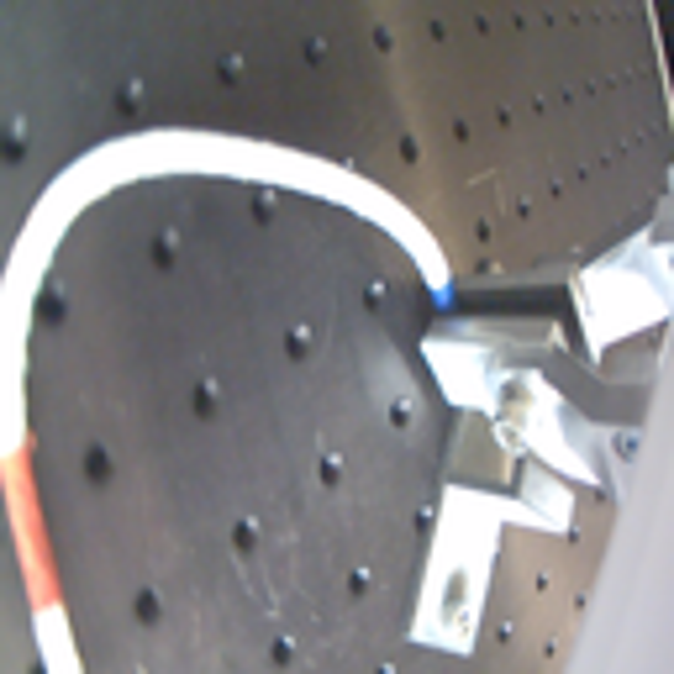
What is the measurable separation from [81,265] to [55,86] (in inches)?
1.08

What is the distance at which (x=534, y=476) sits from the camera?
138mm

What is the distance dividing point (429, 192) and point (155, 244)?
0.265 feet

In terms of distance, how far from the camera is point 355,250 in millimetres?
138

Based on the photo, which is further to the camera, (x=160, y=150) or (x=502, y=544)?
(x=502, y=544)

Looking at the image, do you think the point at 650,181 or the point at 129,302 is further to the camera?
the point at 650,181

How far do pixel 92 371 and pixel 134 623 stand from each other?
0.040m

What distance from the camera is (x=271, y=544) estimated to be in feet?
0.401

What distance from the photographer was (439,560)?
151 mm

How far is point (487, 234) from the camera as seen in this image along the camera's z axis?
17.1 centimetres

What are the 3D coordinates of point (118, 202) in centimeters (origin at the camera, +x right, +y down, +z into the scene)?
(-4.3, -2.0, 10.4)

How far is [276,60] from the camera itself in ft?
0.413

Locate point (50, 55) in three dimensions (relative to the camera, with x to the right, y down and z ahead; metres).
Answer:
(-0.056, -0.042, 0.095)

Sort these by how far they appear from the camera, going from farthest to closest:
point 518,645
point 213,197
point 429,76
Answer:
point 518,645 → point 429,76 → point 213,197

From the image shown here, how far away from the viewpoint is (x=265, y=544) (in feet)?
0.398

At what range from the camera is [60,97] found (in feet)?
0.316
